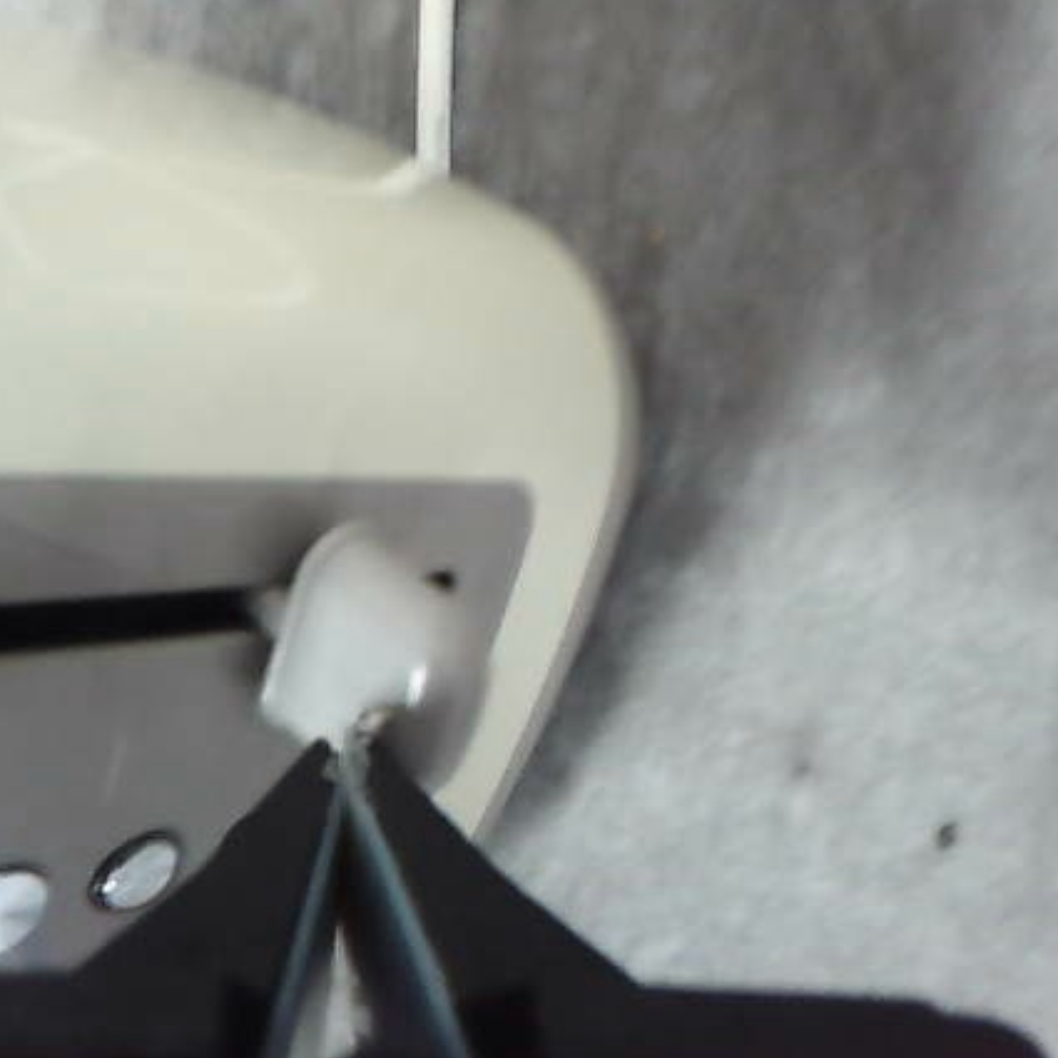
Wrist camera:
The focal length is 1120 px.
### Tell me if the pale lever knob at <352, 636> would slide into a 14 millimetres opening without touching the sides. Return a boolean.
false

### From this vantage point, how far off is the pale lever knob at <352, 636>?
That's 13.5 centimetres.

